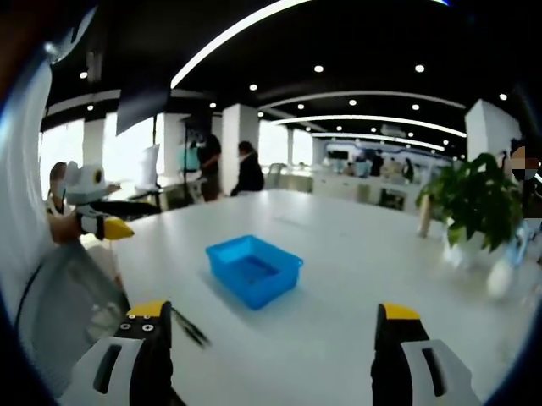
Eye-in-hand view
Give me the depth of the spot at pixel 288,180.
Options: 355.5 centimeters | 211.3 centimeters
355.5 centimeters
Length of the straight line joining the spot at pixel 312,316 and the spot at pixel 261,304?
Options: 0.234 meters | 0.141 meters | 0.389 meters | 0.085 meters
0.085 meters
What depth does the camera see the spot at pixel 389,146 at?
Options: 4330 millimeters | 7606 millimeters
4330 millimeters
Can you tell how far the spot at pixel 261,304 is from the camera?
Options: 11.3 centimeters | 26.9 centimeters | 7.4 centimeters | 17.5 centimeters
26.9 centimeters
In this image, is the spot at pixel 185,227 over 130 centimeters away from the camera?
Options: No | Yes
No
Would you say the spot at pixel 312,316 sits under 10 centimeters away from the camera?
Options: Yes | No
No
